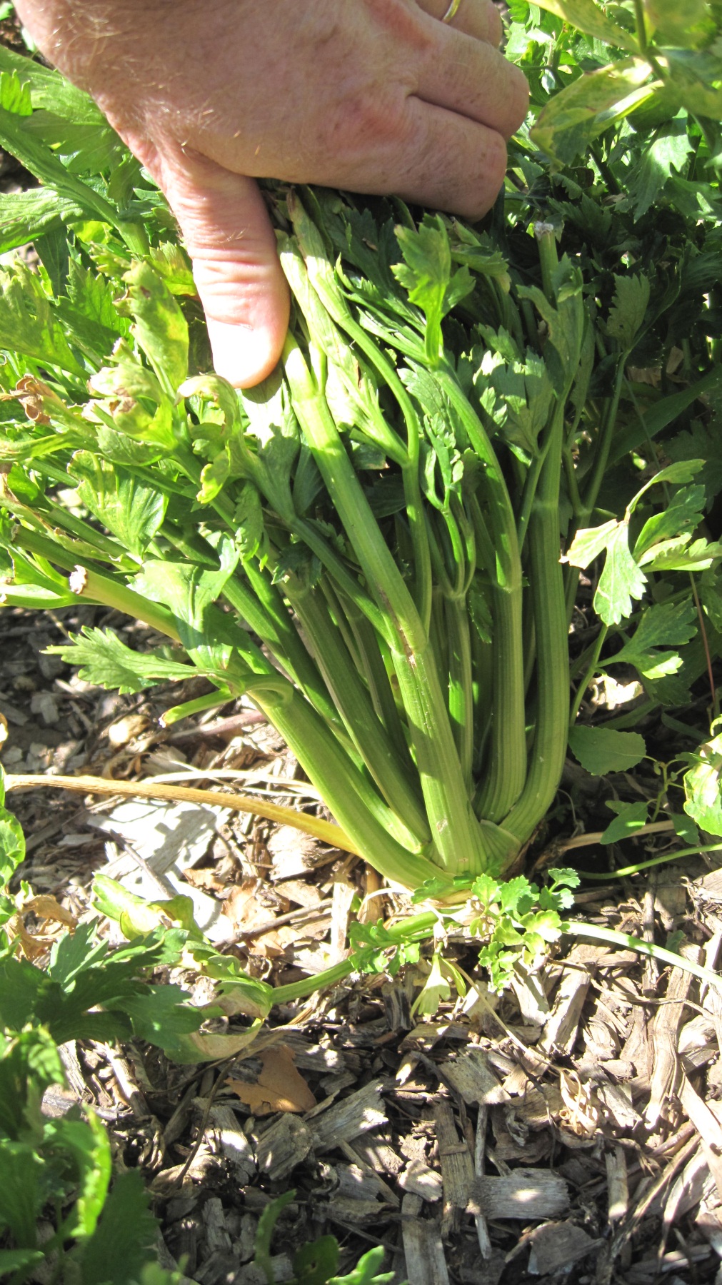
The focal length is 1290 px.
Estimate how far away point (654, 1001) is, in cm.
47.3
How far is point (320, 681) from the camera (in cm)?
45.8
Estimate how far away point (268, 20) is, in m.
0.399
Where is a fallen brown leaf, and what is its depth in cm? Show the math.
Location: (275, 1085)
Edge pixels: (226, 1082), (307, 1085)
Span in pixels = √((307 − 226)² + (1085 − 1082)²) = 81 px
Real span ≈ 2.9 cm
Depth = focal length × real span ÷ span in pixels = 1290 × 2.9 ÷ 81 = 46.2 cm
